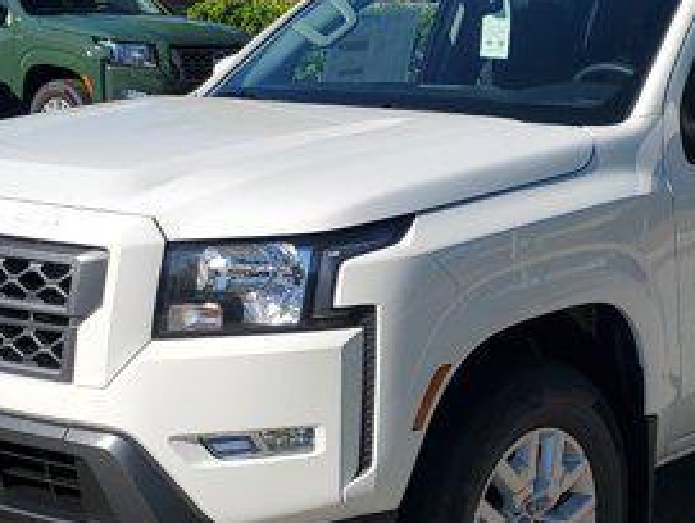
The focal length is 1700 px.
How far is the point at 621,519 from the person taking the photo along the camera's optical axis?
14.0 feet

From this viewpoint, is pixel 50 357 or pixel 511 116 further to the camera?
pixel 511 116

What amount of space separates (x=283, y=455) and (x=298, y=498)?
0.33 feet

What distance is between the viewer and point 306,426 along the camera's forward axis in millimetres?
3586

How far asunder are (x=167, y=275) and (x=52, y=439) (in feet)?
1.42

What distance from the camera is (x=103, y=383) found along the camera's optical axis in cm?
367

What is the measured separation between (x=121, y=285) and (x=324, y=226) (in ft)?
1.48

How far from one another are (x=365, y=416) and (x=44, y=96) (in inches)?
425

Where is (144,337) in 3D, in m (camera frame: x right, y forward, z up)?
(-0.43, 3.65, -0.16)

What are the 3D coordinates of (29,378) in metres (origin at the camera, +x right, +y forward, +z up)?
(-0.70, 3.79, -0.26)

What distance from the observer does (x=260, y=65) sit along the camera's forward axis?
216 inches

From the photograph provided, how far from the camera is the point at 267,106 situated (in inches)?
195

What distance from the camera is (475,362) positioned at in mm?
3951

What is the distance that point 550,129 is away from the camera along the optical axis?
4291mm

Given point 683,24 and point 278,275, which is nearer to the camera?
point 278,275

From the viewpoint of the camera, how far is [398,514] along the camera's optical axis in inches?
149

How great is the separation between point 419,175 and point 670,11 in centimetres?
122

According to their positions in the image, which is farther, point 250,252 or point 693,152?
point 693,152

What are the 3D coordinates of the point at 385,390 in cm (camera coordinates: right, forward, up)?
(8, 361, -28)

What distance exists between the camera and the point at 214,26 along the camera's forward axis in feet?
47.3

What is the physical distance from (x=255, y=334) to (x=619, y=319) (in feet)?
3.65
